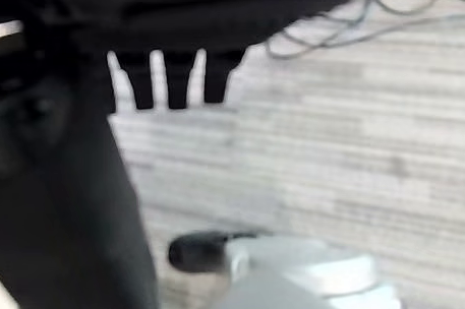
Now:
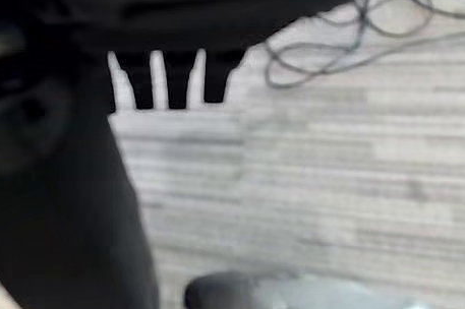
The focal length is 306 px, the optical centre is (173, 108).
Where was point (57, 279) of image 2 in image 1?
on the gripper
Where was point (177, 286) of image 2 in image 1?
[162, 242]
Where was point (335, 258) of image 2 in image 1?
[312, 224]
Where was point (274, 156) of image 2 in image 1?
[265, 125]
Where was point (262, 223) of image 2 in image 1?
[247, 188]
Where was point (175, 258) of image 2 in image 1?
[161, 216]
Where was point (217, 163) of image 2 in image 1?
[209, 129]
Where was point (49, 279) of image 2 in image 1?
on the gripper
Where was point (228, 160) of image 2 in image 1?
[220, 126]
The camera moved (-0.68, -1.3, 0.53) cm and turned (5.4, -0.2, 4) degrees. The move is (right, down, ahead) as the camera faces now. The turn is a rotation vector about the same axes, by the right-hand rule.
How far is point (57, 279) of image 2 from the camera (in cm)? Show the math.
Same point in image 1: it moves with the camera, so can't triangulate
Estimated depth ≈ 6.8 cm
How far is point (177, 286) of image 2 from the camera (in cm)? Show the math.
Same point in image 1: (162, 242)
Lens distortion: small
Without the rotation = (162, 242) rotated by (-5.4, 0.2, -4) degrees = (173, 278)
Shift in y = 278 - 286 = -8 px, too small to triangulate
Estimated depth ≈ 50.8 cm
